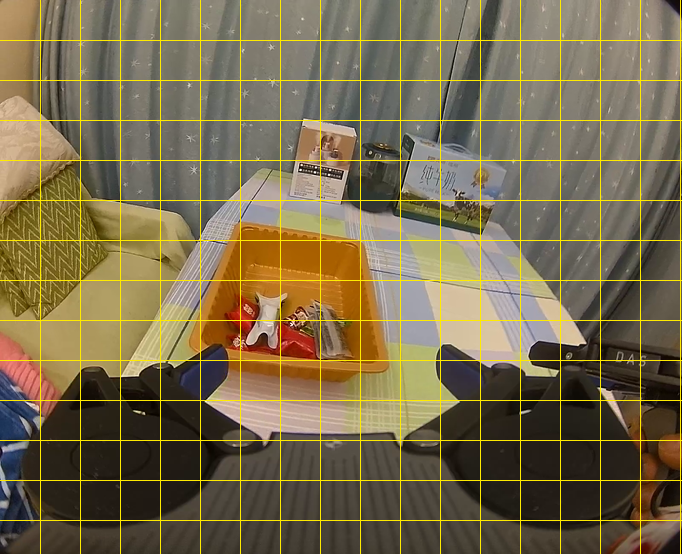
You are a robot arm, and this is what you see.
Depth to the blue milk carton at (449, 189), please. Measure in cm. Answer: 78 cm
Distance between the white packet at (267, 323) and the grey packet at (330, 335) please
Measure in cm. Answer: 8 cm
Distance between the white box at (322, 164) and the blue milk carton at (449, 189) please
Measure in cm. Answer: 34 cm
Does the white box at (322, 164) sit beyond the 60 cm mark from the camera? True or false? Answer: true
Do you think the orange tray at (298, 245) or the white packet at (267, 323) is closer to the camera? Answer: the white packet
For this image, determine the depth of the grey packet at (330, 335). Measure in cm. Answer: 39 cm
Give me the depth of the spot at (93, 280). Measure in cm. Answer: 83 cm
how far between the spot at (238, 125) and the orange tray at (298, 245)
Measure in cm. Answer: 61 cm
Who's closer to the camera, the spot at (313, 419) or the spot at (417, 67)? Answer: the spot at (313, 419)
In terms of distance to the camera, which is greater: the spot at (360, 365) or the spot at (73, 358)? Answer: the spot at (73, 358)
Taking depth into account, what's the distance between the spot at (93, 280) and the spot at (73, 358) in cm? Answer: 32 cm
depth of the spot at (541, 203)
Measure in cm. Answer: 98 cm
